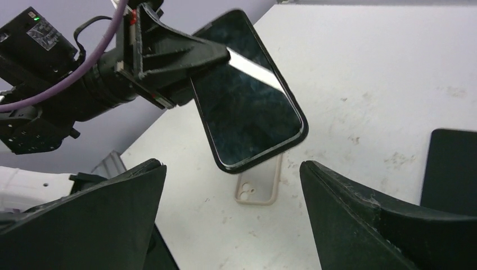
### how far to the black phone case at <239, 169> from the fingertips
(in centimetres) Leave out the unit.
3.0

